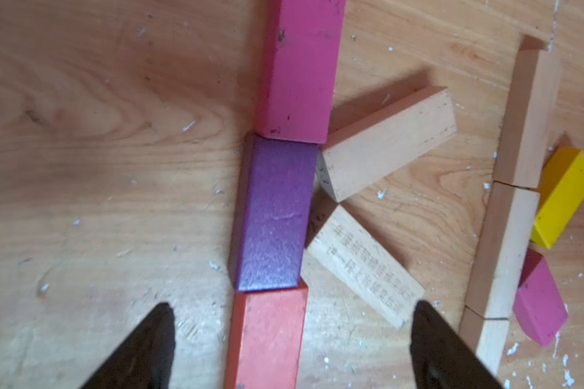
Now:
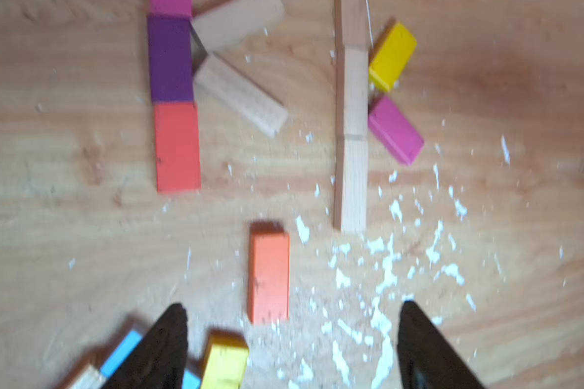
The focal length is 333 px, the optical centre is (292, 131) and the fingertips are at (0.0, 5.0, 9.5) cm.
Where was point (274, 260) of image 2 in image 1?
out of view
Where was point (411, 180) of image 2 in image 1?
[529, 352]
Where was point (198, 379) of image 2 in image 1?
out of view
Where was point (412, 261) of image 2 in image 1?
out of view
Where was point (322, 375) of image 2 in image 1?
out of view
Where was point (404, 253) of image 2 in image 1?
out of view
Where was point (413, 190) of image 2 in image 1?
[528, 364]
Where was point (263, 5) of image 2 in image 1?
[430, 124]
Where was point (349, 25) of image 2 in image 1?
[527, 156]
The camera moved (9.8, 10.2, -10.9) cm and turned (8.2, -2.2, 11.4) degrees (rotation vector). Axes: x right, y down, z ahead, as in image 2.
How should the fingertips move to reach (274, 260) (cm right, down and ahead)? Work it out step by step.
In image 1: out of view, so can't triangulate
Depth by eye ~ 25.7 cm
Right of the camera ~ -1.4 cm
Down from the camera ~ 9.4 cm
Offset = (right, down, depth) - fingertips = (-1.4, 9.4, 25.7) - (0.0, 5.0, 9.5) = (-1.4, 4.4, 16.2) cm
Would closing now pinch that exact spot? no
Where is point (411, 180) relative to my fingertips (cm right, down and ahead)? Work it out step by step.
In image 1: (529, 352)
Lens distortion: small
With the camera's turn undone = (529, 352) rotated by (-8.2, 2.2, -11.4) degrees = (626, 374)
Shift in x = 626 - 411 = 215 px
Pixels from centre = 626 - 292 = 334 px
Depth = (focal length * move right - pixels from centre * move ahead) / shift = (333 * 9.8 - 334 * (-10.9)) / 215 = (3263.4 - (-3640.6)) / 215 = 6904 / 215 = 32.1 cm
Right of the camera ~ 11.4 cm
Down from the camera ~ 4.4 cm
Offset = (right, down, depth) - fingertips = (11.4, 4.4, 32.1) - (0.0, 5.0, 9.5) = (11.4, -0.6, 22.6) cm
Would closing now pinch that exact spot? no
